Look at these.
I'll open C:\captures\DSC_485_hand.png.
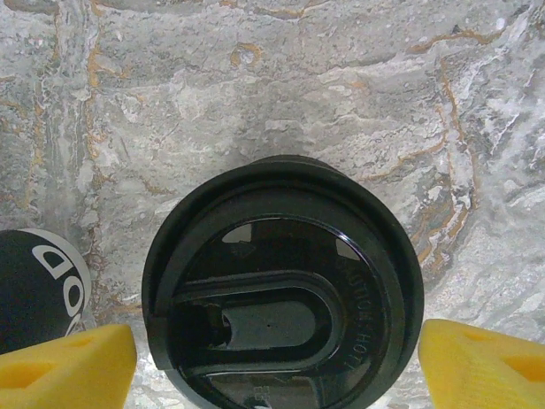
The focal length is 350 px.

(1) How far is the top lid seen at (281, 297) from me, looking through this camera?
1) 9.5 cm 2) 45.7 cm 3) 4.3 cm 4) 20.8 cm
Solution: 1
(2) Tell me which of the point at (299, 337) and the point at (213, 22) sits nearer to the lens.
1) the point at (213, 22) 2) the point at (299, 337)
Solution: 2
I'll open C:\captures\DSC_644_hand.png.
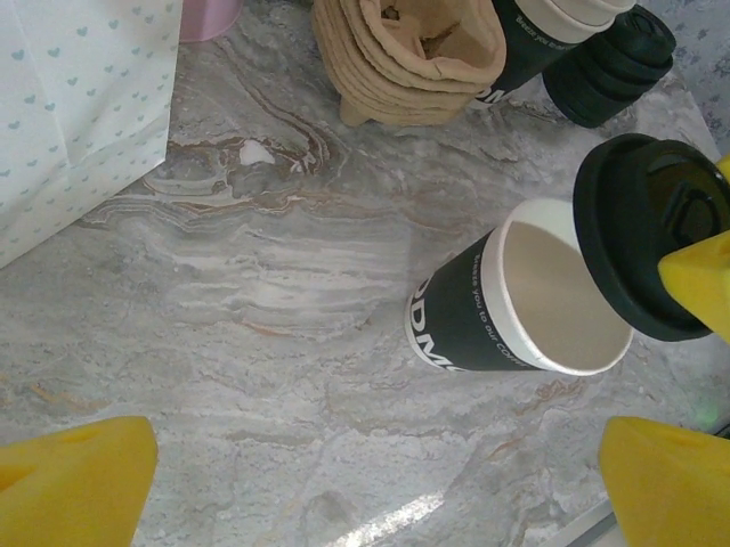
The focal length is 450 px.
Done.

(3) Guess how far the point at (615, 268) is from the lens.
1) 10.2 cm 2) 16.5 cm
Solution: 2
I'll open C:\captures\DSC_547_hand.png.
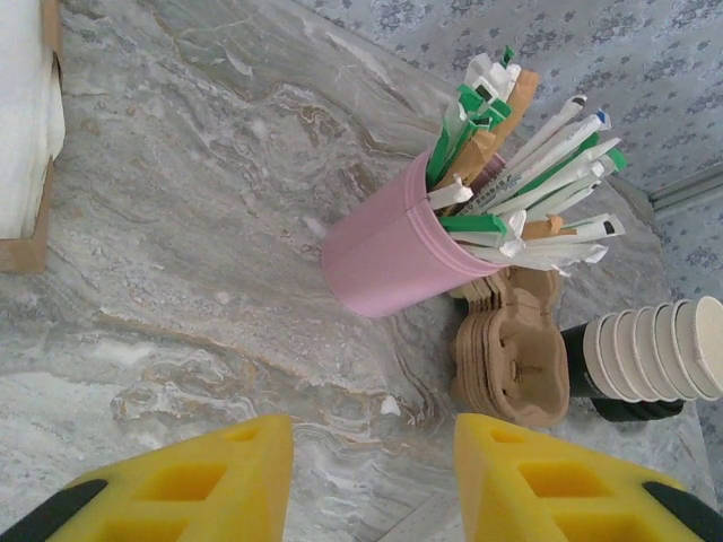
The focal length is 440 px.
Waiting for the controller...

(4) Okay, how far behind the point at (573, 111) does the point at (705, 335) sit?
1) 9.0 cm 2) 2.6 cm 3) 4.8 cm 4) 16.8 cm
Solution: 3
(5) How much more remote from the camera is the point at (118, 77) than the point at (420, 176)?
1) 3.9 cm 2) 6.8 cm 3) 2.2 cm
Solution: 2
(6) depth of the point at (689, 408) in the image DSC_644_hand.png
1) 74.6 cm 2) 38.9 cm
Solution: 2
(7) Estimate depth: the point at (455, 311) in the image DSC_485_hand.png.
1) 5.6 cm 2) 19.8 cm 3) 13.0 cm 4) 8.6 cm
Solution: 2
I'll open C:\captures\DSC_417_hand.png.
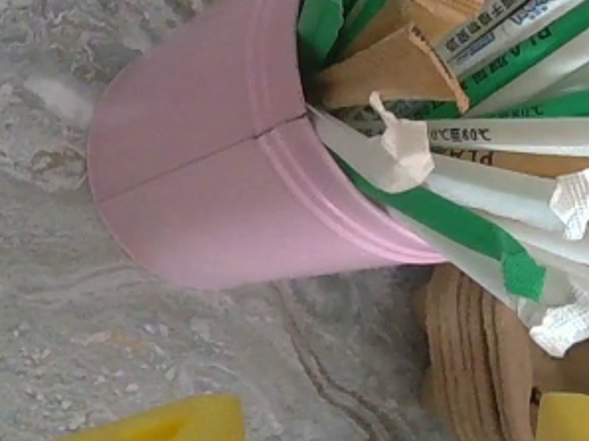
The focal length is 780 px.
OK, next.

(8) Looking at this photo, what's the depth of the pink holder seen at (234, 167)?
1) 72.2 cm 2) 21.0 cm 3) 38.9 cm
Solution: 2
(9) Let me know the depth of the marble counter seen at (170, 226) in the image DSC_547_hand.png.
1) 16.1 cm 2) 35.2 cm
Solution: 2
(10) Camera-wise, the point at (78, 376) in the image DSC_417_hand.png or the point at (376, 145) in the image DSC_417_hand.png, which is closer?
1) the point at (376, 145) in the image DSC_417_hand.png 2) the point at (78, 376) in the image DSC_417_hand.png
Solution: 1
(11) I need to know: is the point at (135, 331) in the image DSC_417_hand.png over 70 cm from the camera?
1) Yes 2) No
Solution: 2
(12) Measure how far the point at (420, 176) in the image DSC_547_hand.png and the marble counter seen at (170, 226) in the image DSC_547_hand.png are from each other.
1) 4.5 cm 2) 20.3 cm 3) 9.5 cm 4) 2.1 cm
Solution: 2
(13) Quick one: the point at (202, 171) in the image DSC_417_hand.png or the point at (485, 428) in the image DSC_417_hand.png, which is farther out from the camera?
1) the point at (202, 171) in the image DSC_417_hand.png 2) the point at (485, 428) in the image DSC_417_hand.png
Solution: 2
